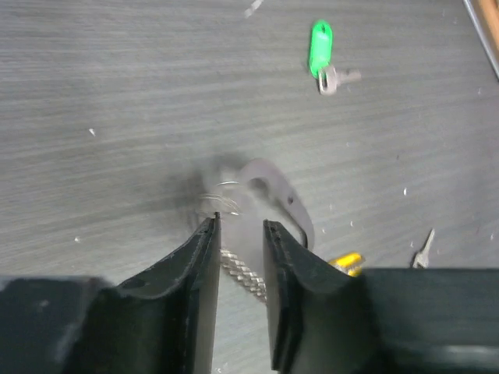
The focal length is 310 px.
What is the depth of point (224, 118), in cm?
24.0
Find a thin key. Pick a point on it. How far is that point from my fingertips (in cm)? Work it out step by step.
Where the fingertips would meet: at (243, 226), depth ≈ 14.9 cm
Thin key: at (331, 78), depth ≈ 27.7 cm
Ahead = object depth - fingertip depth = 27.7 - 14.9 = 12.8 cm
Right of the fingertips ≈ 7.7 cm
Down from the fingertips ≈ -11.8 cm
Total distance = √(ahead² + right² + down²) = √(12.8² + 7.7² + (-11.8)²) = 19.0 cm
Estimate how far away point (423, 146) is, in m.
0.337
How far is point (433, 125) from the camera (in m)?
0.342
